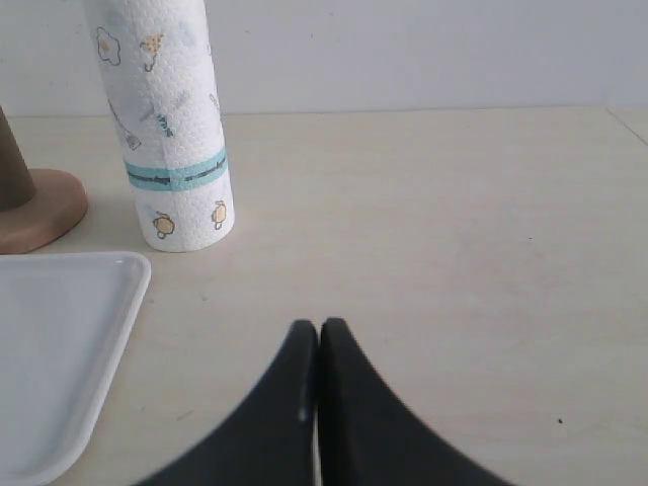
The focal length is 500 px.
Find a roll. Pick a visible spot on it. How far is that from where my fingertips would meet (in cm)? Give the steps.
Where the fingertips would meet: at (320, 355), depth ≈ 12.0 cm
Roll: at (152, 43), depth ≈ 33.4 cm
Forward = object depth - fingertip depth = 33.4 - 12.0 = 21.4 cm
Right of the fingertips ≈ -11.2 cm
Down from the fingertips ≈ -15.1 cm
Distance = sqrt(forward^2 + right^2 + down^2) = sqrt(21.4^2 + (-11.2)^2 + (-15.1)^2) = 28.5 cm
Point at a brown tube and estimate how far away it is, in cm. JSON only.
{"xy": [16, 184], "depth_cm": 45.7}
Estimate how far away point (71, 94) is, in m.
0.651
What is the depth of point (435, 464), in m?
0.064
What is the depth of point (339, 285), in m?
0.391
